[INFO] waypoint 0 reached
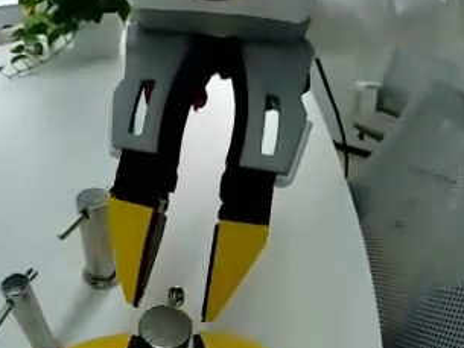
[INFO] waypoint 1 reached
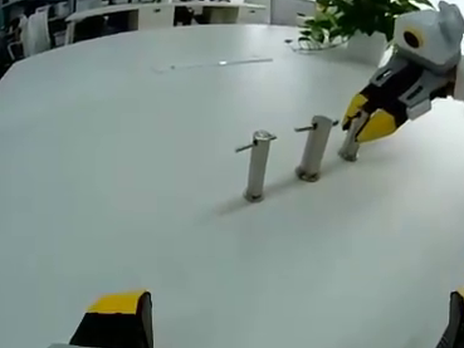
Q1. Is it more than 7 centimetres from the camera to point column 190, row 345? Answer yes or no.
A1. yes

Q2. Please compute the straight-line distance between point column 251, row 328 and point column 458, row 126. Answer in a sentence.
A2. The vector from point column 251, row 328 to point column 458, row 126 has a length of 65.9 centimetres.

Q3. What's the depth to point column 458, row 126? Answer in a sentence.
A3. From where the picture was taken, point column 458, row 126 is about 46.8 centimetres away.

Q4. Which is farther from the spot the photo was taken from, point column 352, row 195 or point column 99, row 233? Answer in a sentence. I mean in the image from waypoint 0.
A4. Out of point column 352, row 195 and point column 99, row 233, the one further from the camera is point column 352, row 195.

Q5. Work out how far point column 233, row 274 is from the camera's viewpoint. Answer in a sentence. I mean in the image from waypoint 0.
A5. Along the camera's viewing axis, point column 233, row 274 is 13.1 centimetres out.

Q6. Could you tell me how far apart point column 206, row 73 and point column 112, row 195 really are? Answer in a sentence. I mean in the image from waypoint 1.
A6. Between point column 206, row 73 and point column 112, row 195, the distance is 34.9 centimetres.

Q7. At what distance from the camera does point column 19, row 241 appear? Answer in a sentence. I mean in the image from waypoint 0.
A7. From where the picture was taken, point column 19, row 241 is about 20.1 centimetres away.

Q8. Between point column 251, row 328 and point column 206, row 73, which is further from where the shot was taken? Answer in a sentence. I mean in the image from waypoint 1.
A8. For point column 206, row 73 versus point column 251, row 328, the deeper object is point column 206, row 73.

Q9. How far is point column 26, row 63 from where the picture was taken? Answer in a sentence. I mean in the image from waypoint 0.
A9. The z-distance from the camera to point column 26, row 63 is 68.2 centimetres.

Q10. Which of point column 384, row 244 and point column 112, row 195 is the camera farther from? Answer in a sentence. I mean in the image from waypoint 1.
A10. For point column 384, row 244 versus point column 112, row 195, the deeper object is point column 112, row 195.

